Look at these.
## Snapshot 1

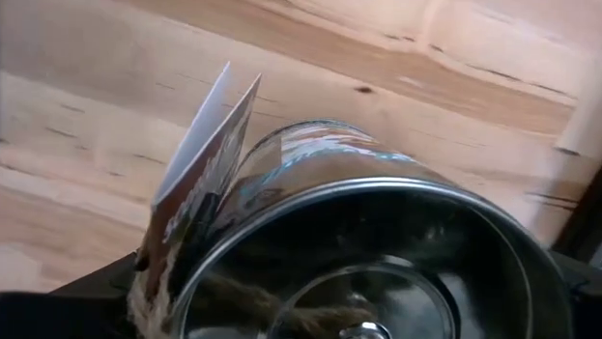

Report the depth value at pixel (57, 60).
around 5.6 inches
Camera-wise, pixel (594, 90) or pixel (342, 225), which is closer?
pixel (342, 225)
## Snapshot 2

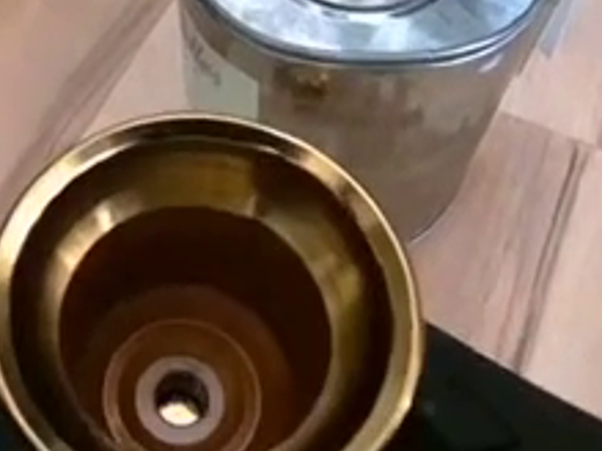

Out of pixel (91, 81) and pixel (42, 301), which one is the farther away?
pixel (91, 81)
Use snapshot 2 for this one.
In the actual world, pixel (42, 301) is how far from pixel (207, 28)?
around 4.2 inches
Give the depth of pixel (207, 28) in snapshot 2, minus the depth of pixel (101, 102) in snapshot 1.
1.0 inches
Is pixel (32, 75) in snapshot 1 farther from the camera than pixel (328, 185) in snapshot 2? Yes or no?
yes
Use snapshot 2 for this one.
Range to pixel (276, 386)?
around 3.7 inches
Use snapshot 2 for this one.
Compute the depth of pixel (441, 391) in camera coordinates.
around 2.9 inches
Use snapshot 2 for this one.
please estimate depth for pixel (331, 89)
around 6.7 inches
